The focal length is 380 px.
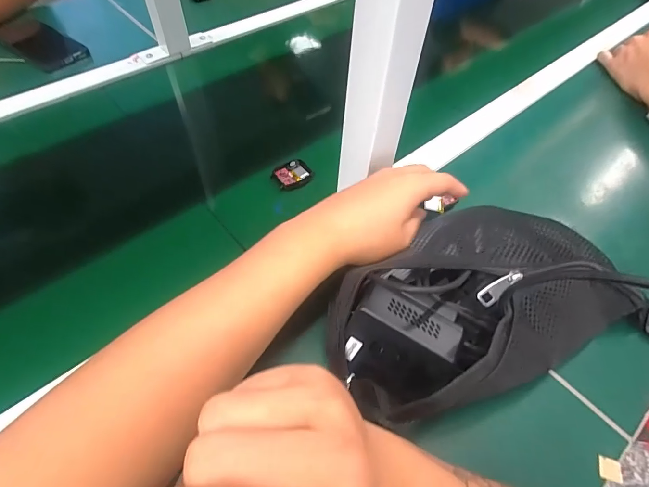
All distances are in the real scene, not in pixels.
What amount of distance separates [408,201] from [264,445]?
21.3cm

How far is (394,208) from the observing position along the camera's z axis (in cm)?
29.0

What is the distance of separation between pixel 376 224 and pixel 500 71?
2.104 metres

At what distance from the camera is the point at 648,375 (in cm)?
34.3

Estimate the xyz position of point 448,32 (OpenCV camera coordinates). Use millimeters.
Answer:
(618, -1057, 1880)

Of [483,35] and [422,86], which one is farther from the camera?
[422,86]

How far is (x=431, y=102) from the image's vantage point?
216.4 centimetres

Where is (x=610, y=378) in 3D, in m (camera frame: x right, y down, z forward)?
(0.254, 0.120, 0.340)

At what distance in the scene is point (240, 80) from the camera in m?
1.120

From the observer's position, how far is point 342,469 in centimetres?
12.8

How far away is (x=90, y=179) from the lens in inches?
39.88

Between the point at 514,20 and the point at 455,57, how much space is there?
293 millimetres

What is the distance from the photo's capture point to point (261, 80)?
1153 millimetres

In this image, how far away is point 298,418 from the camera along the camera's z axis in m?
0.143

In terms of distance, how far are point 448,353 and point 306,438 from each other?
0.494 feet

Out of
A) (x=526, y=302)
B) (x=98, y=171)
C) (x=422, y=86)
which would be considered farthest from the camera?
(x=422, y=86)

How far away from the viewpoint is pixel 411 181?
0.302 metres

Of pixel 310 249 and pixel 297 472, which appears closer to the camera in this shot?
pixel 297 472

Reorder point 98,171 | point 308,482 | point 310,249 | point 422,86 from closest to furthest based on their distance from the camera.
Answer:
point 308,482 < point 310,249 < point 98,171 < point 422,86

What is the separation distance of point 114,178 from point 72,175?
145mm

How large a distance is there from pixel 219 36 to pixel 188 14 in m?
0.158

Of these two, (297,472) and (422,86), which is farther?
(422,86)

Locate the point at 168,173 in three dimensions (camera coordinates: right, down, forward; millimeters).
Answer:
(-532, -239, 1270)
